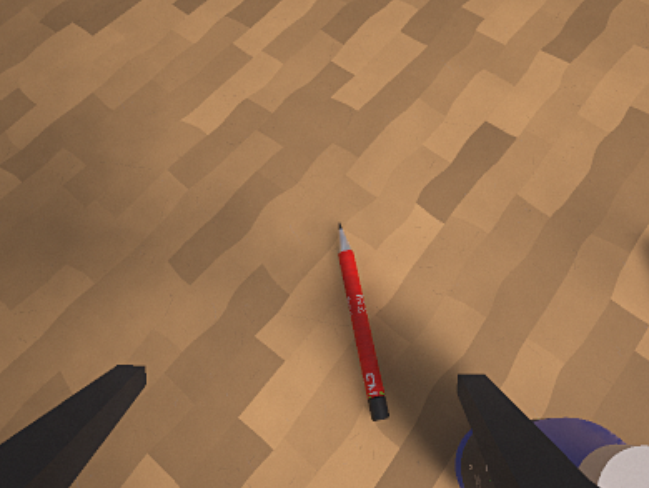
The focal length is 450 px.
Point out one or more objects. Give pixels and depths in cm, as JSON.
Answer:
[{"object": "bottle", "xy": [621, 473], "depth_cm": 10.8}, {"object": "pen", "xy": [361, 330], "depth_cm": 25.3}]

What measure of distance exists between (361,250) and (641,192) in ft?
0.61

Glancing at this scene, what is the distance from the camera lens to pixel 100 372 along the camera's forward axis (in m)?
0.27

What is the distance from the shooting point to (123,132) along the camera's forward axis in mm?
332

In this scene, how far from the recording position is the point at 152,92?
34.5 centimetres

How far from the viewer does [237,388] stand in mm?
256

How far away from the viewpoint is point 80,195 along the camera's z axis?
31.4 centimetres

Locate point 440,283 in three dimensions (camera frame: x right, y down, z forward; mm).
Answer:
(71, 24, 270)

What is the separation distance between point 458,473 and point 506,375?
0.06 metres

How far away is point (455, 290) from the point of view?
0.878 ft

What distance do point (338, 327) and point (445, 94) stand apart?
189 millimetres

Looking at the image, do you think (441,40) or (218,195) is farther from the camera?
(441,40)

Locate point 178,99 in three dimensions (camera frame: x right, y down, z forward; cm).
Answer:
(-11.0, -11.0, 34.1)

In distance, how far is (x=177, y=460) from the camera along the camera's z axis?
24.5cm

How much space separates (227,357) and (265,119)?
170 millimetres

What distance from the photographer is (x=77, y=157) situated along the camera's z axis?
1.072 feet
